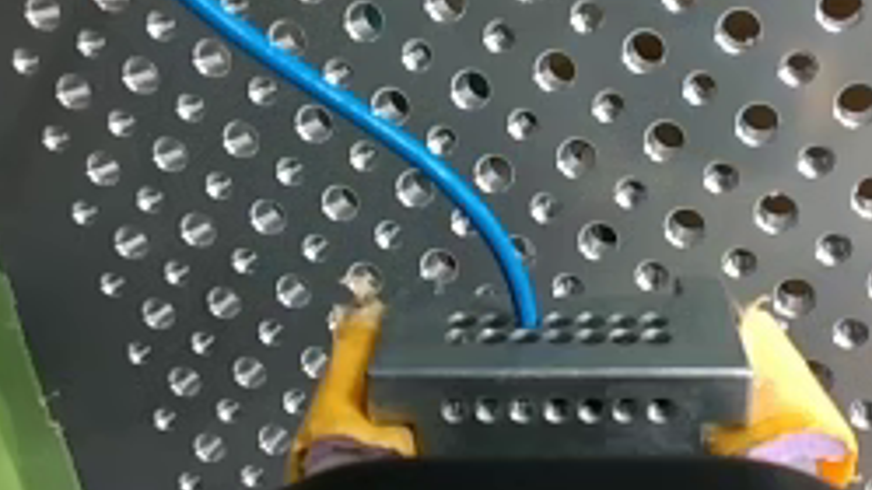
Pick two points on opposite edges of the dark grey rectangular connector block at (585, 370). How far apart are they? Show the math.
True span ≈ 3.9 cm
Edge pixels: (368, 376), (747, 366)
Span in the image = √((747 - 368)² + (376 - 366)²) = 379 px
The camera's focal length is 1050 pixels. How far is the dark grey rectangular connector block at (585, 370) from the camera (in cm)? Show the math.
Distance = focal length × true span / span in the image = 1050 × 3.9 / 379 = 10.8 cm
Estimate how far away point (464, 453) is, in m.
0.11
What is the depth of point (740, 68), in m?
0.22
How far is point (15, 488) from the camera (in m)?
0.31
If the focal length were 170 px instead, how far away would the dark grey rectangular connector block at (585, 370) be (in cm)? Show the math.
Distance = focal length × true span / span in the image = 170 × 3.9 / 379 = 1.7 cm
